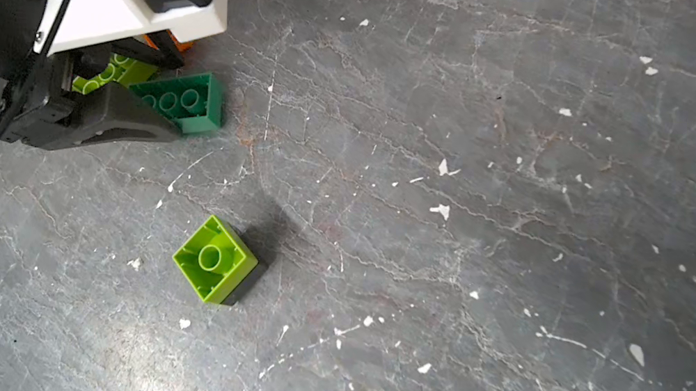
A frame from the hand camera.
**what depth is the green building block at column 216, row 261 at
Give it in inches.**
Its depth is about 10.7 inches.

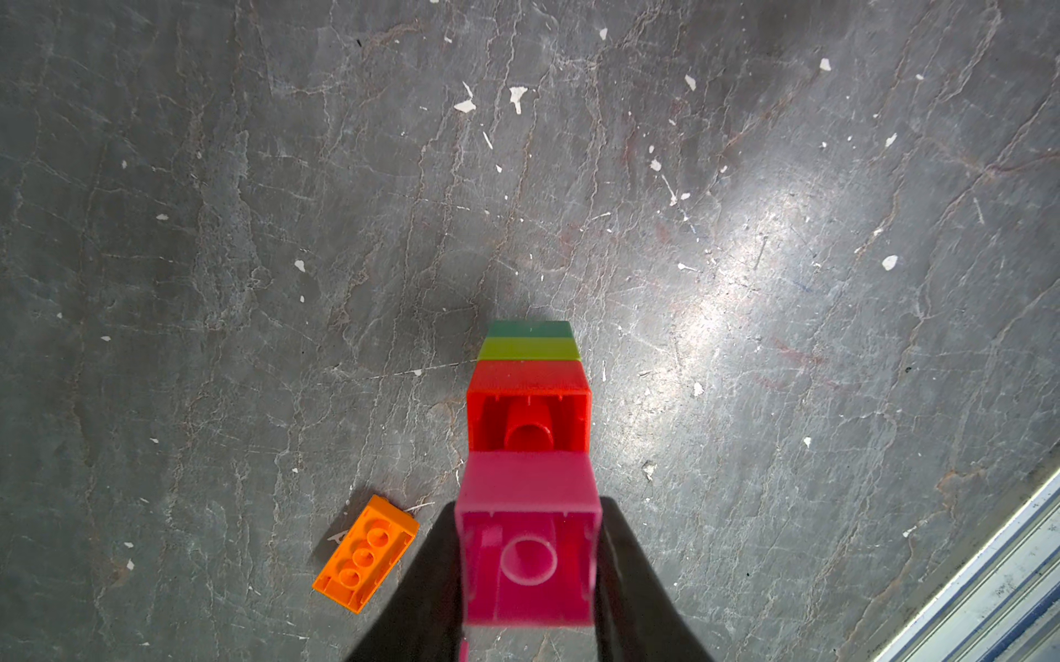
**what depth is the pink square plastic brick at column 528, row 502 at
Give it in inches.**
Its depth is about 3.0 inches.

